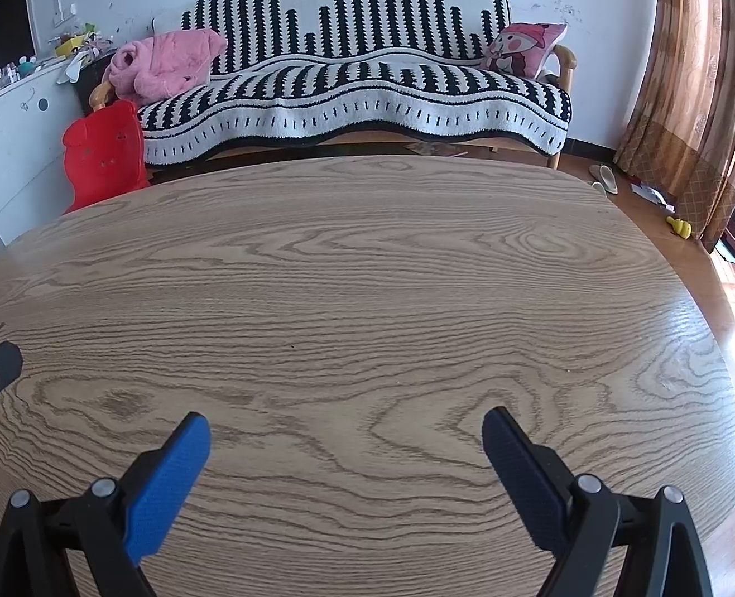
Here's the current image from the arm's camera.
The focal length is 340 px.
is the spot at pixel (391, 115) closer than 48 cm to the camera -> No.
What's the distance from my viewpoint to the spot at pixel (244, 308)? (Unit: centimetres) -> Maybe 26.7 cm.
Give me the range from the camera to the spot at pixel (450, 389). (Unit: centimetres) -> Close to 21.4 cm.
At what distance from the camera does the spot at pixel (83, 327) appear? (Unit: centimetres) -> About 25.5 cm.
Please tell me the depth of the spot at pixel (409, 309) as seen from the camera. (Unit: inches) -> I'd say 10.4 in.
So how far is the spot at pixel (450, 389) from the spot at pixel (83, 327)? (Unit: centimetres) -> It comes to 34.2 cm.
